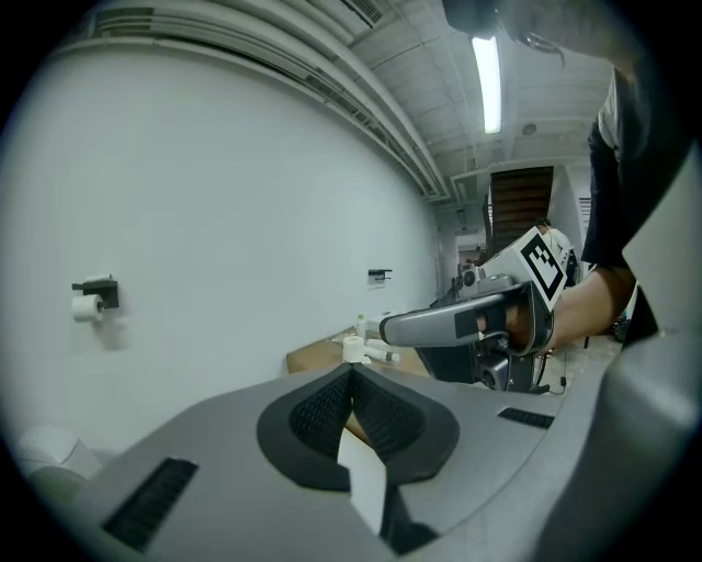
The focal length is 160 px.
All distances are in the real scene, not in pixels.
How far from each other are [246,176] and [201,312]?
68.1cm

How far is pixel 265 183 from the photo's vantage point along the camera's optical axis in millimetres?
762

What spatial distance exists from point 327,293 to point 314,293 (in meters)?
0.108

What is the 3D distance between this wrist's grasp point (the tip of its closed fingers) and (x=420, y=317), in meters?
0.058

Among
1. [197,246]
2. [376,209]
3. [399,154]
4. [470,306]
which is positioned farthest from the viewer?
[399,154]

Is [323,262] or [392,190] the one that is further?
[392,190]

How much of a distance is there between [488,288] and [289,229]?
36.40 inches

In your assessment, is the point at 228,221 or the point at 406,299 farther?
the point at 406,299

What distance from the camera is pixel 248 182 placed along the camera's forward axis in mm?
692

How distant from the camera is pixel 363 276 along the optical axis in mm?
1385

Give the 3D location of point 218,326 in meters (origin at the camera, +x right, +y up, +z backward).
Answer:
(-0.563, -0.195, -0.608)

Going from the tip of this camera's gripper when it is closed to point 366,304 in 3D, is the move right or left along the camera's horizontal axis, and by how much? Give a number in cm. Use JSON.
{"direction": "right", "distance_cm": 15.9}

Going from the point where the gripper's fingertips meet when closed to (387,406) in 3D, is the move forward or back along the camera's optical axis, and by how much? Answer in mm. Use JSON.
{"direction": "back", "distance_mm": 40}

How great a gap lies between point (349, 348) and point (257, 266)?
598 millimetres

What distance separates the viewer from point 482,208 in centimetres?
323.2

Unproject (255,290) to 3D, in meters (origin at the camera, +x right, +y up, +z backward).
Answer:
(-0.445, -0.040, -0.740)

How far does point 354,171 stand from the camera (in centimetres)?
132.7

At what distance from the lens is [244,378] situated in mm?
666

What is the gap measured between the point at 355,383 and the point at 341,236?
46.01 inches

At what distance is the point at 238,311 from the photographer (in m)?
0.677

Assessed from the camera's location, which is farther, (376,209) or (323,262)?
(376,209)

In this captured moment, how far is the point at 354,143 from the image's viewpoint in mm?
1341

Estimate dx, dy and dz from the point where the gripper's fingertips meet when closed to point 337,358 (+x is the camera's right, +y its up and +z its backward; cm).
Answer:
(-5.9, -32.8, -67.4)

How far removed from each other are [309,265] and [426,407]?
3.212 ft

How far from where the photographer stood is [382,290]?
1611 millimetres

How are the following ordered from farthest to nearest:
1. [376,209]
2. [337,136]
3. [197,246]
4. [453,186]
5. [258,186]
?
[453,186] > [376,209] > [337,136] > [258,186] > [197,246]

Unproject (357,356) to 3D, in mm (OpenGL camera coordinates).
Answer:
(45, -354, -753)
